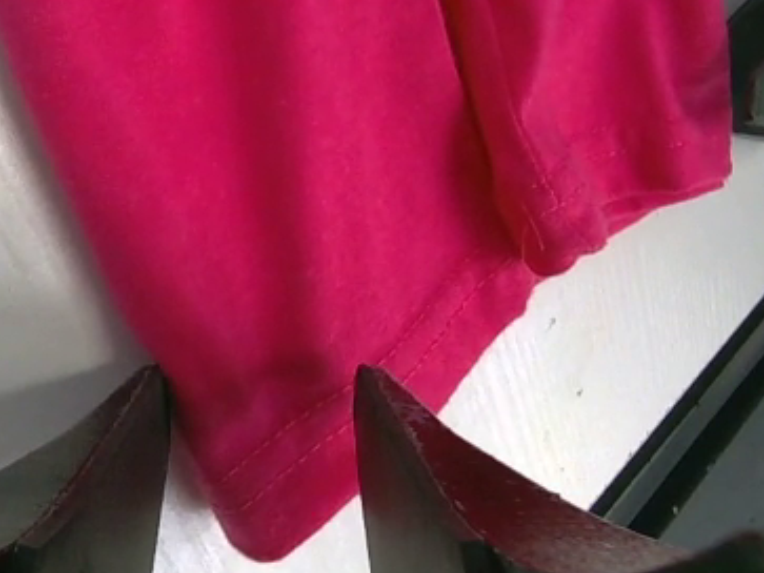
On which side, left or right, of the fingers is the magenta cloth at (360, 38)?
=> Right for the magenta cloth at (360, 38).
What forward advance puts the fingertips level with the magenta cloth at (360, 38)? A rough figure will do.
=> I'd say 0.05 meters.
